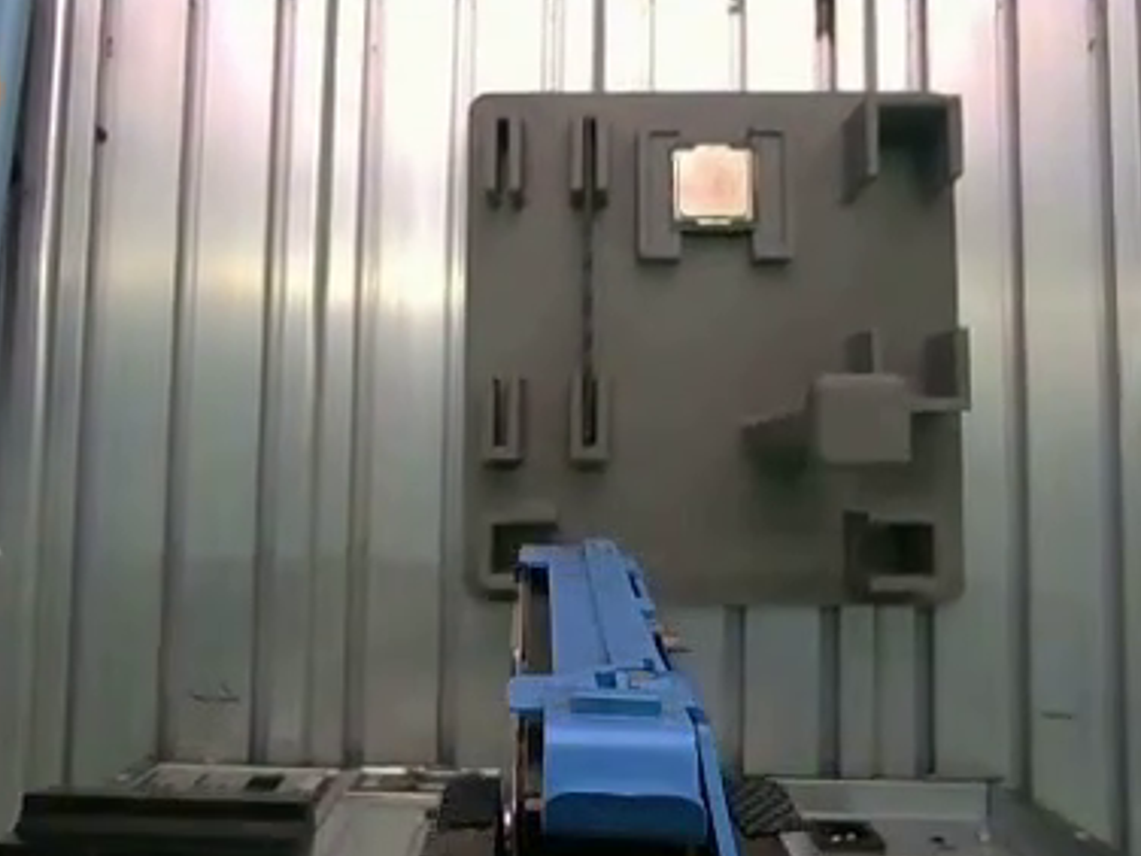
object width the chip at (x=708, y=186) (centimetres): 3
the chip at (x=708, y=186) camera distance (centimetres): 50
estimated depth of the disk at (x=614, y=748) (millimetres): 130
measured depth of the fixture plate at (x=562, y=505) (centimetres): 50
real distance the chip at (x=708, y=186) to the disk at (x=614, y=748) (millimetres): 397
